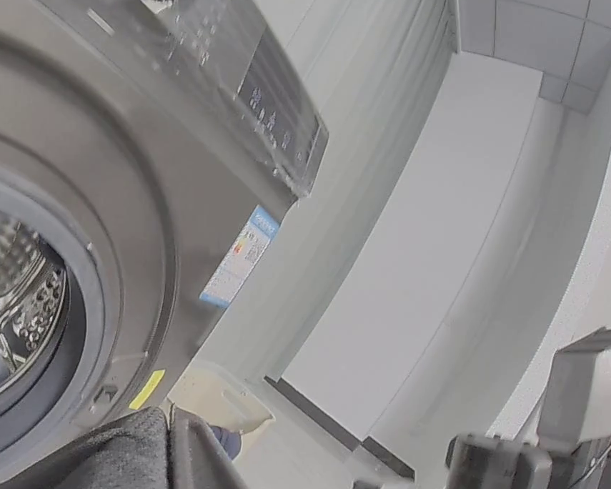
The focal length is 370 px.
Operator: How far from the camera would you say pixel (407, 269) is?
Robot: 2608 millimetres
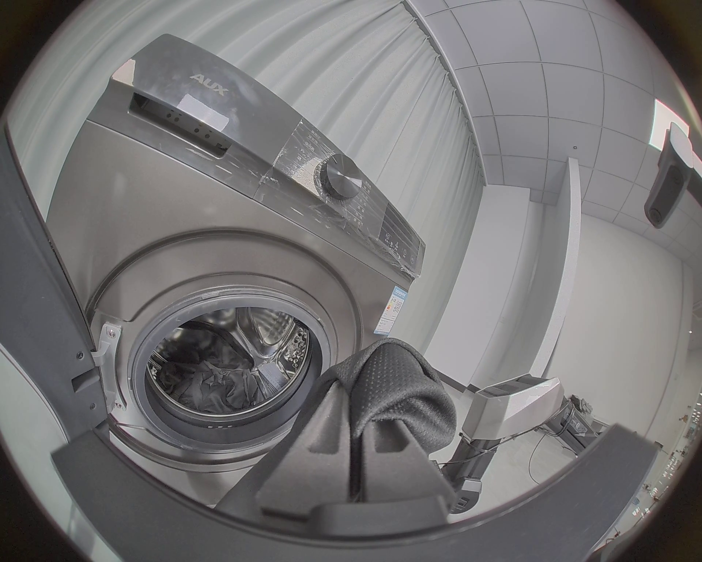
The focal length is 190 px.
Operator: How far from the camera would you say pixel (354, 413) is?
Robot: 61 millimetres
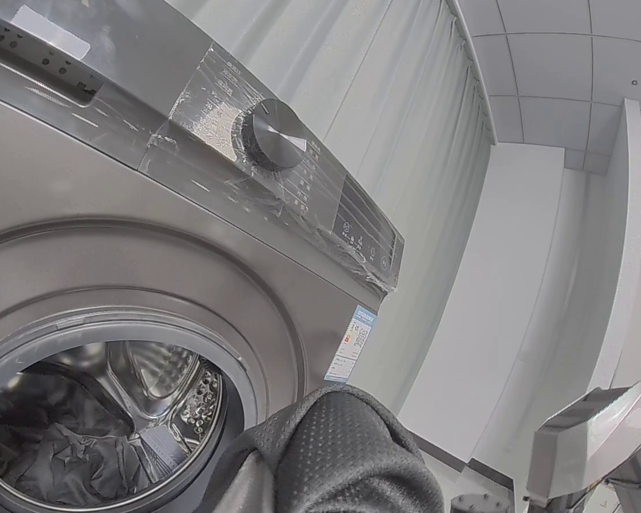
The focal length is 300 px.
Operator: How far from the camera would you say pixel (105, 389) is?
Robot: 414 millimetres
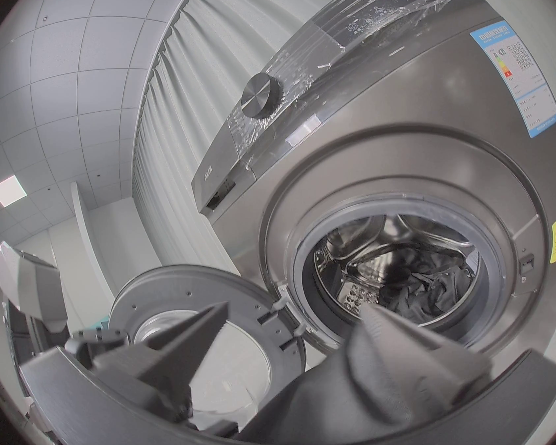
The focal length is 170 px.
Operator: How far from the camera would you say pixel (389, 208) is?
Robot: 157 millimetres
